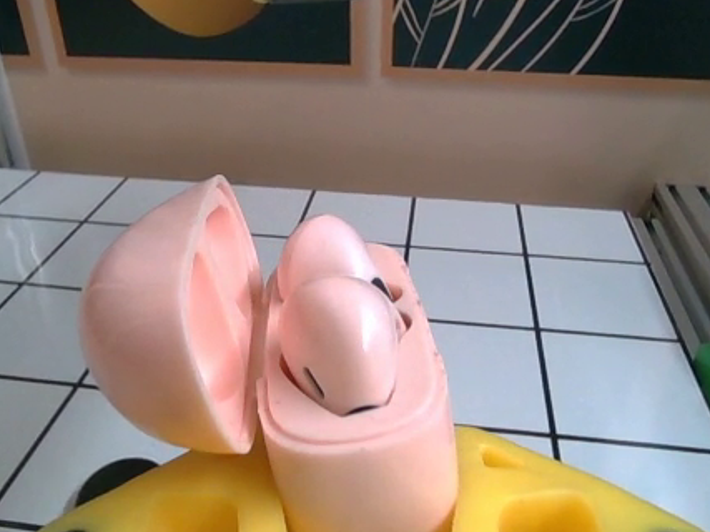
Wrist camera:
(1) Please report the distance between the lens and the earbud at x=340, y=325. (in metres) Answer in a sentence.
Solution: Relative to the camera, the earbud at x=340, y=325 sits at a depth of 0.066 metres.
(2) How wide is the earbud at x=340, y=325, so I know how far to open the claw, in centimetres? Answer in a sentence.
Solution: Measured across, the earbud at x=340, y=325 comes to 1.3 centimetres.
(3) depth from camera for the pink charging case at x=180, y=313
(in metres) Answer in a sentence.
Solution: From where the picture was taken, the pink charging case at x=180, y=313 is about 0.064 metres away.
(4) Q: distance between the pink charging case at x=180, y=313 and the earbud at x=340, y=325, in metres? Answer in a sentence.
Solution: The Euclidean distance from the pink charging case at x=180, y=313 to the earbud at x=340, y=325 measures 0.016 metres.
